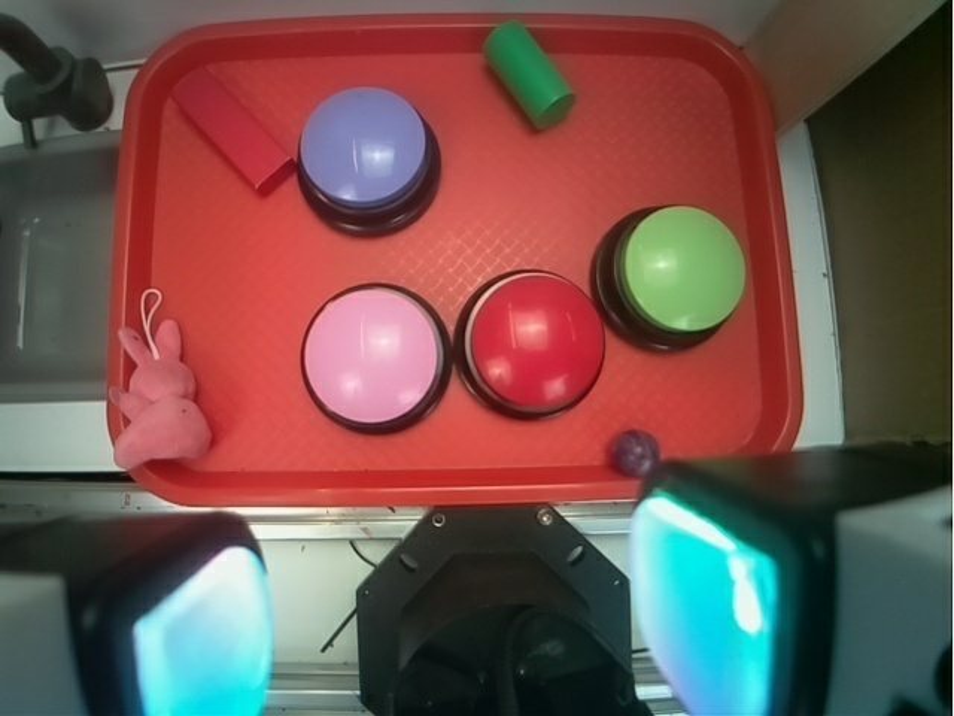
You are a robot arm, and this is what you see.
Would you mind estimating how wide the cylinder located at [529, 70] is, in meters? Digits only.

0.03

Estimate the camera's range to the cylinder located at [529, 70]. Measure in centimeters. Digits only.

28

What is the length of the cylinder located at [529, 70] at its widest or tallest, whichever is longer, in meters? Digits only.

0.07

